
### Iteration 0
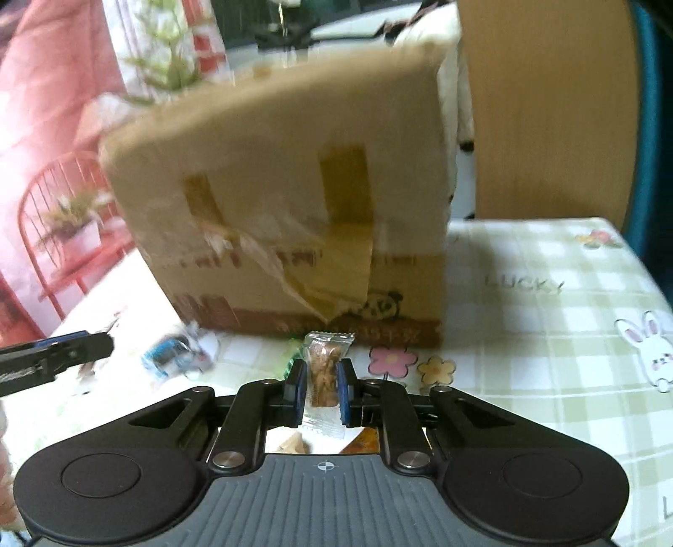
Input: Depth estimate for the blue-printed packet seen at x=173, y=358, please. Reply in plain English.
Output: The blue-printed packet seen at x=173, y=358 sits about 11 inches away.

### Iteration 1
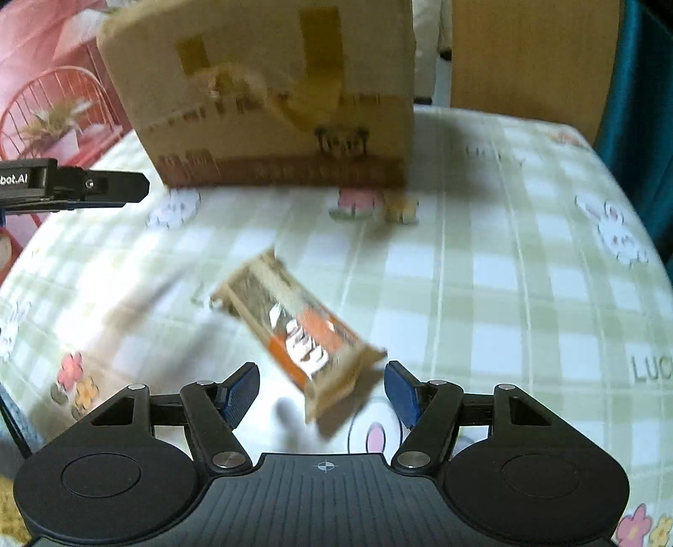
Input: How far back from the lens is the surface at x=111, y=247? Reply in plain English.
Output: The surface at x=111, y=247 sits about 12 inches away.
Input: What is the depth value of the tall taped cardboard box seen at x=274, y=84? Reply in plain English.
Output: 8 inches.
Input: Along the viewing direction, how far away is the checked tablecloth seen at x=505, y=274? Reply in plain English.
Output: That's 8 inches.
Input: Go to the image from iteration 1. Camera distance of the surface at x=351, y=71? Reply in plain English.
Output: Close to 8 inches.
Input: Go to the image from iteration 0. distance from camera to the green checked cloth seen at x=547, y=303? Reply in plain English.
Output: The green checked cloth seen at x=547, y=303 sits about 10 inches away.
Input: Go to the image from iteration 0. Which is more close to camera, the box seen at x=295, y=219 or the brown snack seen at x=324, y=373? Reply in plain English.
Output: The brown snack is in front.
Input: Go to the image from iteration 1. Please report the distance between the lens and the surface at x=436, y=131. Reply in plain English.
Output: Close to 14 inches.
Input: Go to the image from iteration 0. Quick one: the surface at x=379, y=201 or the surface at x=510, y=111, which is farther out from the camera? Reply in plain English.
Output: The surface at x=510, y=111 is more distant.
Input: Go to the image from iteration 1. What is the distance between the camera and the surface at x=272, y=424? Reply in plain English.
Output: About 7 inches.
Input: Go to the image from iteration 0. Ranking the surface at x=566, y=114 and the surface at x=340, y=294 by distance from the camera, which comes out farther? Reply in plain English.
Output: The surface at x=566, y=114.
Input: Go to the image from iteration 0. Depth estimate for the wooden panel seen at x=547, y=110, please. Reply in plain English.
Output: Estimated at 14 inches.
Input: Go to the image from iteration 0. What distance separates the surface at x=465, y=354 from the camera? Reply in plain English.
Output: The surface at x=465, y=354 sits about 10 inches away.
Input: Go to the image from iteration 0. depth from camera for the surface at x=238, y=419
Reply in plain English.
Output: Roughly 3 inches from the viewpoint.
